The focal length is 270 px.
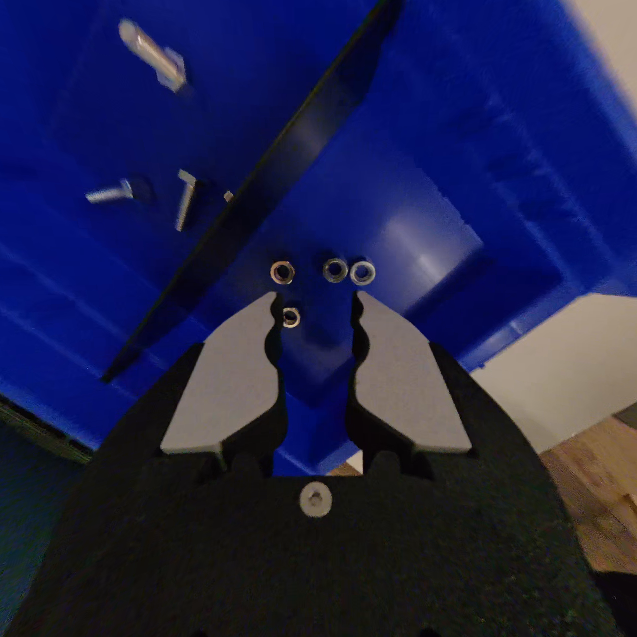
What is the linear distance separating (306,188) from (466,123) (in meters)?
0.091

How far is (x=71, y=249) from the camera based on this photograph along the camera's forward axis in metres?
0.171

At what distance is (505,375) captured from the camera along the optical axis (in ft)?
0.699

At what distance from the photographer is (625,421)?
33.8 cm

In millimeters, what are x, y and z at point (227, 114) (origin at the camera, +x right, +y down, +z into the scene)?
(-53, -119, 156)

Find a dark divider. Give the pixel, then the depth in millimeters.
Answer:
(262, 179), 119 millimeters

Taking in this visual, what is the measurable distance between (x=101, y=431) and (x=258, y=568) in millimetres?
132

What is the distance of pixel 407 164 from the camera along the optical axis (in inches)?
6.29

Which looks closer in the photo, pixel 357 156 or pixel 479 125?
pixel 479 125

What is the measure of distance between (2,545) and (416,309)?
330 millimetres

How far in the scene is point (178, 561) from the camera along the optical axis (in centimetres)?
4.2

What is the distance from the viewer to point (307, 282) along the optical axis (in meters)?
0.191

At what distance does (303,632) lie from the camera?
36 millimetres

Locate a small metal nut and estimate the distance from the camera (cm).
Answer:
[291,316], 19.8 cm

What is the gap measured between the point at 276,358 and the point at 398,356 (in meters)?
0.048

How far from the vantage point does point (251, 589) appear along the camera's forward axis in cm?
4.0

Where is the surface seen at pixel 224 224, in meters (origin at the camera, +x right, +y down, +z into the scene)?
(-0.043, -0.043, 0.122)

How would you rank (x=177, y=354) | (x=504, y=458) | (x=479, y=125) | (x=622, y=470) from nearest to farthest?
(x=504, y=458) < (x=479, y=125) < (x=177, y=354) < (x=622, y=470)

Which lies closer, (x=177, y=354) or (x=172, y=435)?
(x=172, y=435)

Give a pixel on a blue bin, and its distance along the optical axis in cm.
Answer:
[482, 144], 10.9 cm
